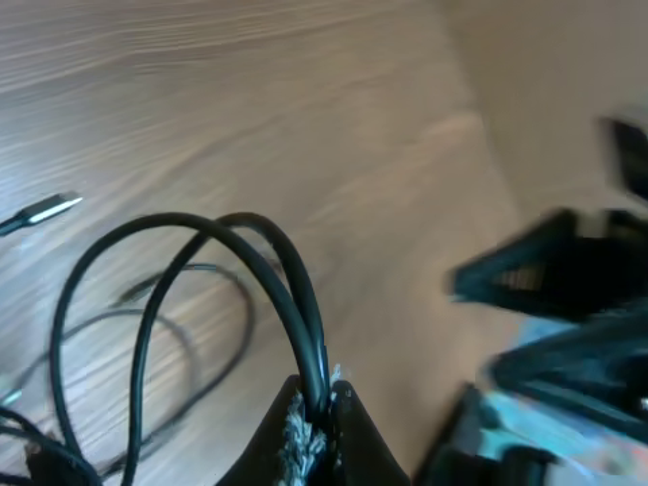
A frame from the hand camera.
Query: Kindly provide the distance between point (x=644, y=145) and point (x=513, y=231). Use centimeters. A rough figure will do. Format: JSON
Result: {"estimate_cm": 76}
Query: Kindly provide the distance between point (x=566, y=204) and point (x=105, y=274). Use centimeters. A rough figure will do. Format: JSON
Result: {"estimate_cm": 84}
Query: Kindly provide the distance between point (x=180, y=281) and point (x=243, y=324). Use centimeters. A rough figure will do. Format: JSON
Result: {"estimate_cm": 8}
Query: When you look at this photo, can you tell me which of the two, point (x=180, y=281) or point (x=513, y=231), is positioned farther away from the camera that took it? Format: JSON
Result: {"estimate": "point (x=513, y=231)"}
